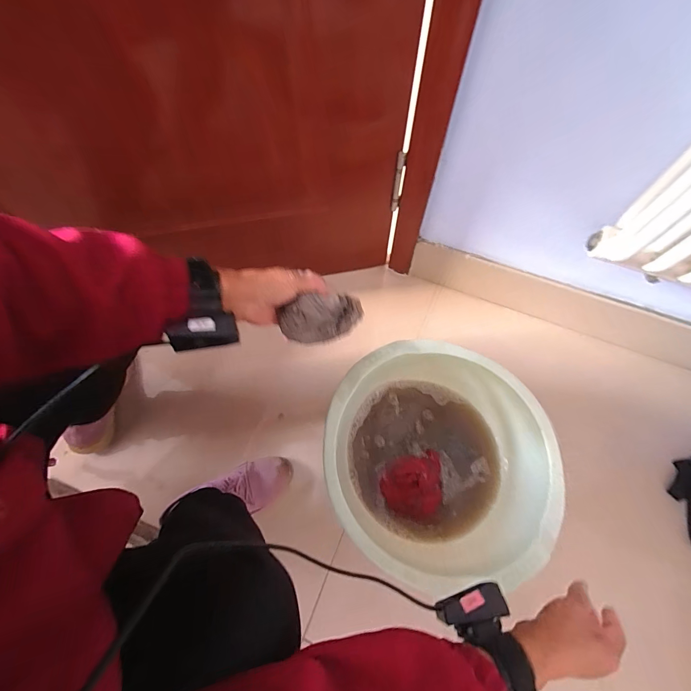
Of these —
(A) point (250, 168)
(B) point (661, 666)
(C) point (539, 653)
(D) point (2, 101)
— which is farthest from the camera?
(A) point (250, 168)

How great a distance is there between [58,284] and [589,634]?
1.912 ft

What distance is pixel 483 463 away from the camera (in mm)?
659

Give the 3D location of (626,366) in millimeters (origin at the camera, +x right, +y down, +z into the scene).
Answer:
(656, 48, 796)

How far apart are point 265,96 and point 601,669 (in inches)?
43.74

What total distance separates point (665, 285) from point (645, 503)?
1.779 ft

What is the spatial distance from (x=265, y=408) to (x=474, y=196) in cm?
60.4

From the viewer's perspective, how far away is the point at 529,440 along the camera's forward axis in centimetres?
68.8

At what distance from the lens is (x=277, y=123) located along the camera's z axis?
34.58 inches

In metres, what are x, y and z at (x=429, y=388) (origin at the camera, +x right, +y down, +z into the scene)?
(0.173, 0.088, 0.705)

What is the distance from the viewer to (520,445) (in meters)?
0.688

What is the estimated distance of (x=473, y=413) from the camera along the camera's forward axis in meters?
0.697

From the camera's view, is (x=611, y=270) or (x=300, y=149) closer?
(x=611, y=270)

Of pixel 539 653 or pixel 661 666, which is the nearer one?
pixel 539 653

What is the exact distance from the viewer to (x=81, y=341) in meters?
0.311

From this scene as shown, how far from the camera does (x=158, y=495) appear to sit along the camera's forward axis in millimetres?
662

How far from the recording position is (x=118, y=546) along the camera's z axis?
0.334m

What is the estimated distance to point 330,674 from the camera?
0.250 metres

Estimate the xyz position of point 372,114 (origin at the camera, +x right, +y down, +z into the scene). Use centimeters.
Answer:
(6.3, -54.8, 80.9)

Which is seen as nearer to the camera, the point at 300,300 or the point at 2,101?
the point at 300,300

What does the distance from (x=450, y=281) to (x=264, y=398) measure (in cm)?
51.3

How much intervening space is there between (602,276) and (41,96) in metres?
1.016

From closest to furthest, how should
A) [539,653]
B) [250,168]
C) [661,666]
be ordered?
[539,653] < [661,666] < [250,168]
